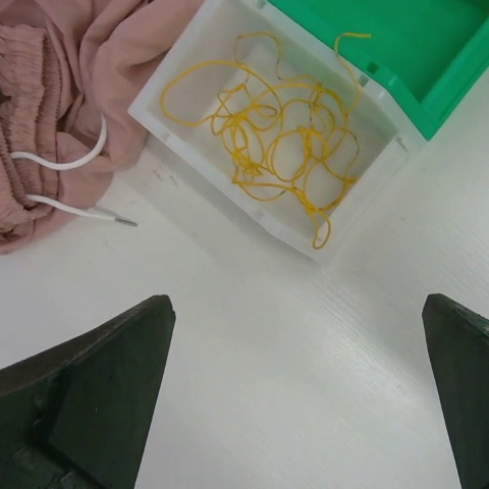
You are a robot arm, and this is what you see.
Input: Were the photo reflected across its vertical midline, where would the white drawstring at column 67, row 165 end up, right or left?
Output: right
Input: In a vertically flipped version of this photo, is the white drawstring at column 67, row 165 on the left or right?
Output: left
